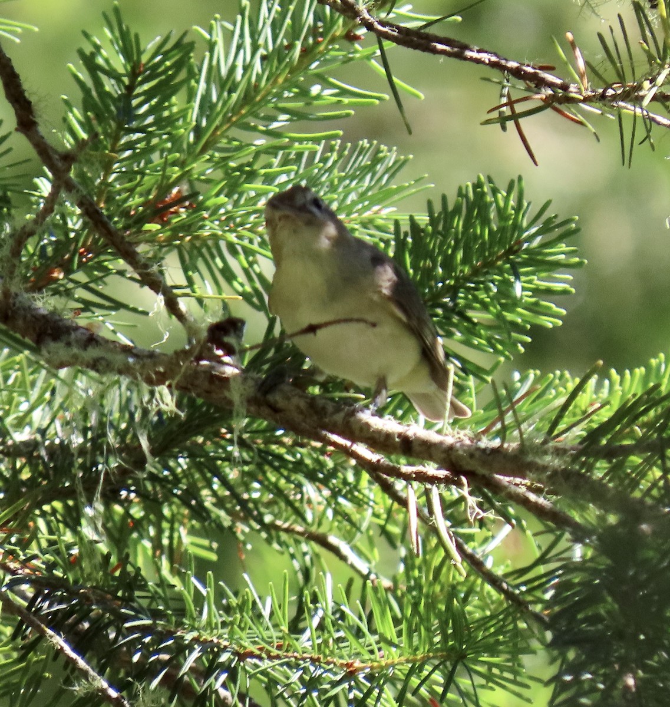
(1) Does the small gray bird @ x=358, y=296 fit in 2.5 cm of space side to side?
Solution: no
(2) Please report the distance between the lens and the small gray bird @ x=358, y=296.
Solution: It's about 51.5 cm away.
